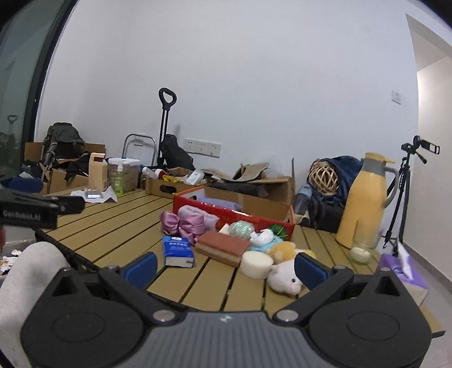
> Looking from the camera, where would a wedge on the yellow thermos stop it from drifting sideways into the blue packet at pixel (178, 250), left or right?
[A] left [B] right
A
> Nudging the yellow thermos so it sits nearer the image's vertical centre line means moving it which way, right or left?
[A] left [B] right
A
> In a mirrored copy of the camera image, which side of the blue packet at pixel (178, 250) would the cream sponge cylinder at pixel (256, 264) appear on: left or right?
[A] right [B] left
B
